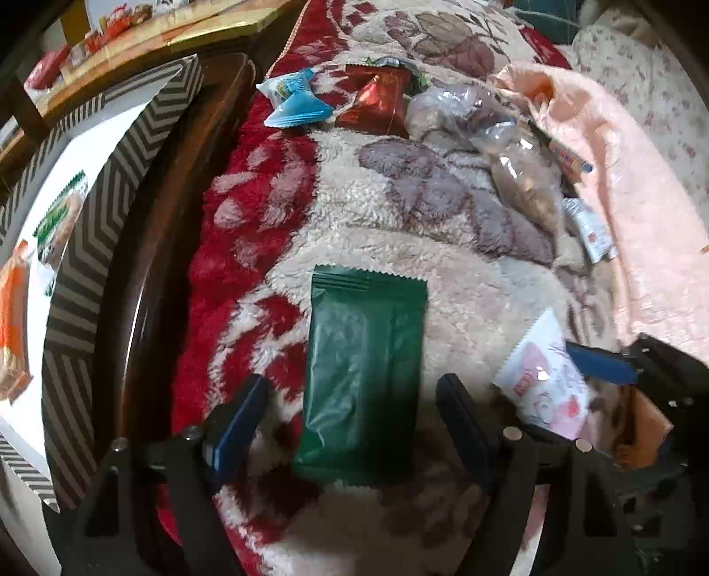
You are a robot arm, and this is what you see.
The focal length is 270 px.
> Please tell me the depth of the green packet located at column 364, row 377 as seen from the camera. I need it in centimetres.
10.9 centimetres
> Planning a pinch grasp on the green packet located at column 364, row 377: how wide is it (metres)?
0.049 metres
